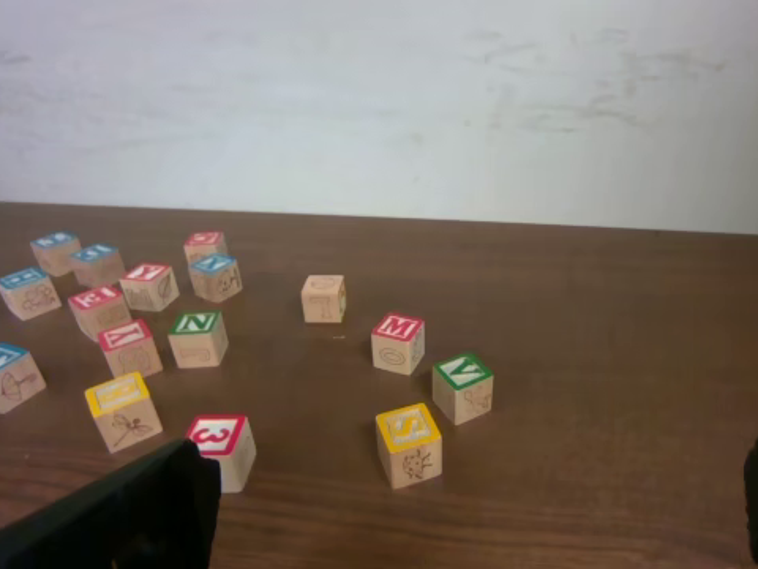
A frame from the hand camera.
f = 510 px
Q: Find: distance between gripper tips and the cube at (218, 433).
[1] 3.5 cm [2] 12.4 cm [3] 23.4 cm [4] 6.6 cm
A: [3] 23.4 cm
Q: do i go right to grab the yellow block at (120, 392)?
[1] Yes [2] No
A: [2] No
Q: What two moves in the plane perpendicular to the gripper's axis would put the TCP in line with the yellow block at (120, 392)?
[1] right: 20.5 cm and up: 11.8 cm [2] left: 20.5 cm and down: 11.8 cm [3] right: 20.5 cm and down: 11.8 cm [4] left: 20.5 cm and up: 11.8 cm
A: [2] left: 20.5 cm and down: 11.8 cm
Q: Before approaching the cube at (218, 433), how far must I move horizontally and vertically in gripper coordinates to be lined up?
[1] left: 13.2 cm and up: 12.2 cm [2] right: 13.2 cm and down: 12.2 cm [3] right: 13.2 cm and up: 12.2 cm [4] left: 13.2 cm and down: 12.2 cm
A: [4] left: 13.2 cm and down: 12.2 cm
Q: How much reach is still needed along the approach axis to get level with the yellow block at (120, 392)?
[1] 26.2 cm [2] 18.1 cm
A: [2] 18.1 cm
